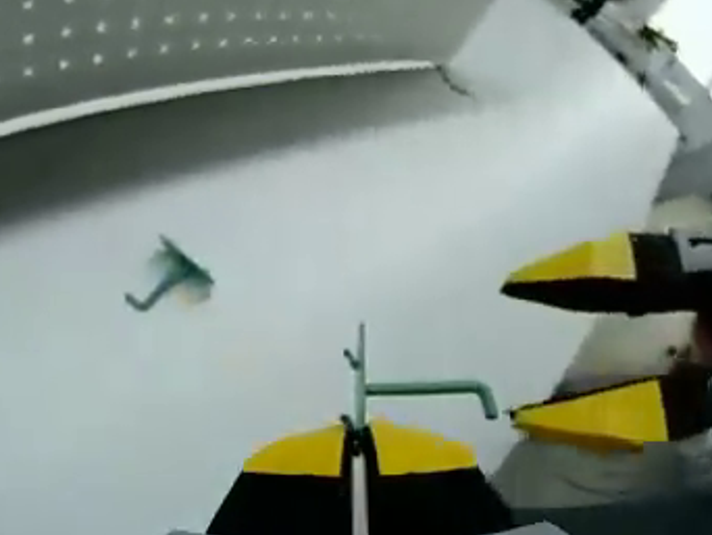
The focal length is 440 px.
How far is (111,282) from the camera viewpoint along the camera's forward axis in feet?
0.748

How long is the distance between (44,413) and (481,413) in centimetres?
27.5

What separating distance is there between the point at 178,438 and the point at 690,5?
17.475 feet

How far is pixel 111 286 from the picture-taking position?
0.227m

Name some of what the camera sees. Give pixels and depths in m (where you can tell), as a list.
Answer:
- loose green hook (171, 277): 0.245 m
- green hook assembly (411, 388)

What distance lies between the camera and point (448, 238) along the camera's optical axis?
37.6 centimetres

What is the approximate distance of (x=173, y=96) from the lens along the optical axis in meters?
0.318

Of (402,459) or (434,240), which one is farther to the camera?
(434,240)

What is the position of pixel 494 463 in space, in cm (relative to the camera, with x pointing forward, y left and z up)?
(28.0, -9.6, -13.9)

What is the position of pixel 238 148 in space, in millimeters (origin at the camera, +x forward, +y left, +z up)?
(322, 90, 90)

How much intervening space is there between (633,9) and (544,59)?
13.447ft

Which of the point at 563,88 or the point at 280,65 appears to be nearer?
the point at 280,65

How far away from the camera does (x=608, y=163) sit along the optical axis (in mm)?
687

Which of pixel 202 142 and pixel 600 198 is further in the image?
pixel 600 198

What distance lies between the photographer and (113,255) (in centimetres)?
23.6

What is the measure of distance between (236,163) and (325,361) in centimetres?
15.8

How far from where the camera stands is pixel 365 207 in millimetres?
351

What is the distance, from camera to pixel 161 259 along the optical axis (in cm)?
25.0
